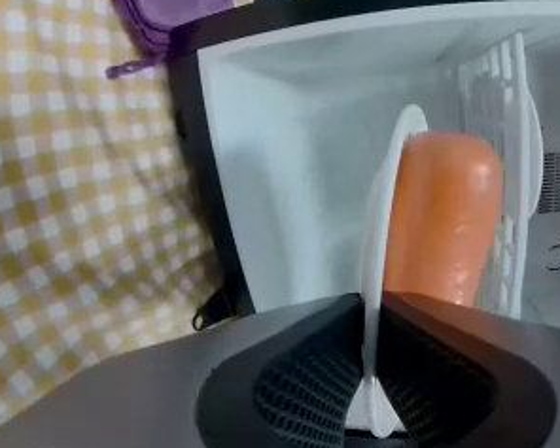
Input: What's the distance from my viewpoint to the sausage seen at 443,222? In mm, please. A rough figure will do.
Output: Approx. 95 mm.
Input: quick q: the point at 354,159 farther from cam than the point at 229,197?
Output: Yes.
Input: What's the distance from my viewpoint to the point at 150,48? In mm, please. A rough figure will do.
Output: Approx. 169 mm.
Input: Is it the case that the point at 316,53 is closer to the camera than the point at 203,258?
Output: Yes.
Input: Give me the depth of the point at 294,101. In mm, please. A rough figure will do.
Output: Approx. 279 mm.
Input: distance camera the point at 364,310
In mm, please. A rough figure will do.
Output: Approx. 104 mm.
Input: how far is the point at 316,53 from the sausage seen at 443,222 in real life
In mm, please. A rough figure will do.
Output: Approx. 141 mm.
